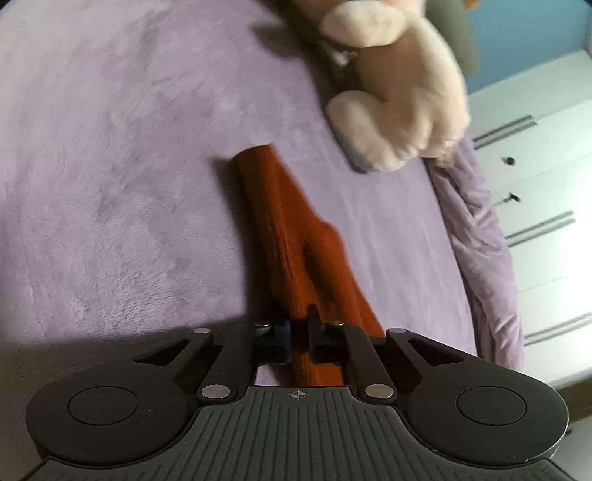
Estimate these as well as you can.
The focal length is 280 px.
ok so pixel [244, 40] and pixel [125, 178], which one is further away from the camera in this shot Pixel [244, 40]
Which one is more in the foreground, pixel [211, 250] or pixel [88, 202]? Pixel [88, 202]
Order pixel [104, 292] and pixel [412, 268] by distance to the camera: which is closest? Pixel [104, 292]
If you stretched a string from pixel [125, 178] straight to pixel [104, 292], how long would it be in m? 0.05 metres
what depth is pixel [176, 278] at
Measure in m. 0.11 metres
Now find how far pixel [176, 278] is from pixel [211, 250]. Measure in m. 0.02 metres
